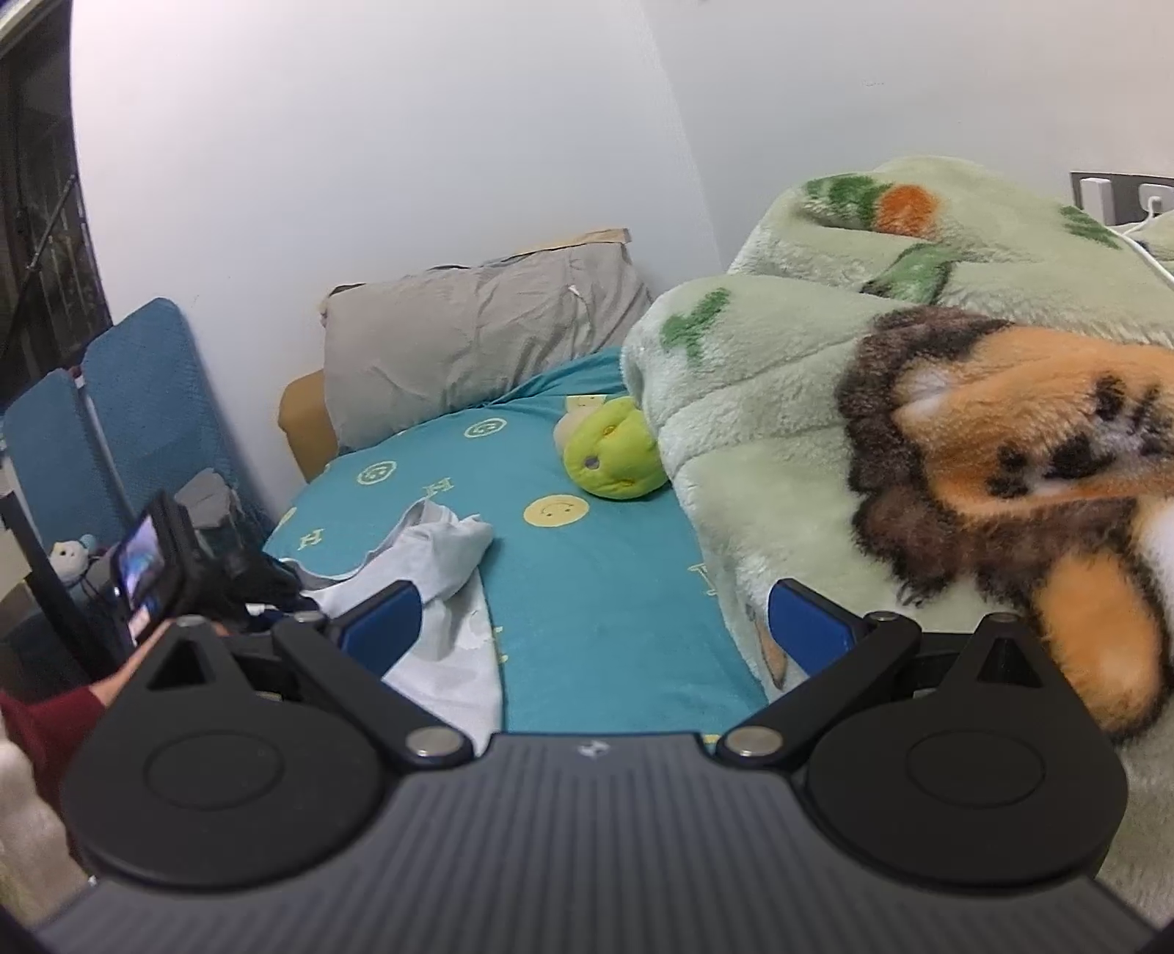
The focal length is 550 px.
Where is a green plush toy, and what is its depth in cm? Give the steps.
Location: (609, 456)
Edge pixels: (593, 408), (625, 499)
Size in pixels = √((625 − 593)² + (499 − 408)²) = 96 px
Real size ≈ 10.7 cm
Depth = focal length × real size / size in pixels = 550 × 10.7 / 96 = 61.3 cm
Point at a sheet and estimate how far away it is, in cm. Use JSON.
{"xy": [609, 586], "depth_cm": 44.5}
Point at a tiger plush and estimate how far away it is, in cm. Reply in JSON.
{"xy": [1027, 470], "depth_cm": 12.4}
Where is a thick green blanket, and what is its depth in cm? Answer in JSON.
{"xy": [770, 382], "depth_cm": 19.7}
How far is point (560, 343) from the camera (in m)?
1.00
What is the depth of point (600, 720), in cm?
30.9
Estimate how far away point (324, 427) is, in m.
1.04
